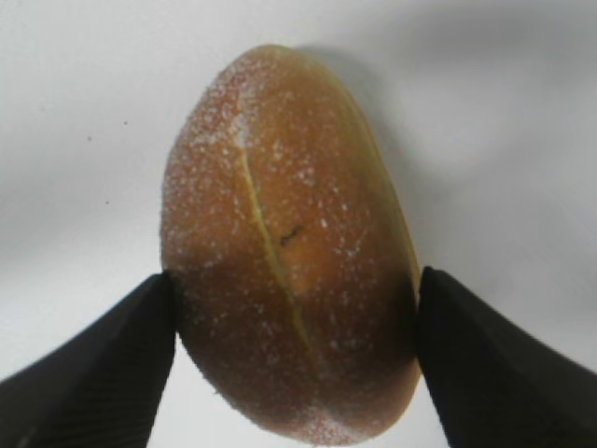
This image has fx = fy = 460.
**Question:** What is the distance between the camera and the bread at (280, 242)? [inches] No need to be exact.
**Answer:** about 4 in

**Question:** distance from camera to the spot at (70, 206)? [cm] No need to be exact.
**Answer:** about 17 cm

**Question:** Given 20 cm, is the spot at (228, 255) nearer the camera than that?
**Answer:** yes

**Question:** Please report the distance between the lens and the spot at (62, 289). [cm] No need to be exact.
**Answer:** about 18 cm

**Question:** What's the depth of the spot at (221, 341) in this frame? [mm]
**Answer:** about 111 mm

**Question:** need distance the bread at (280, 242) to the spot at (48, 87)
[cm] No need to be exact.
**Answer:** about 11 cm

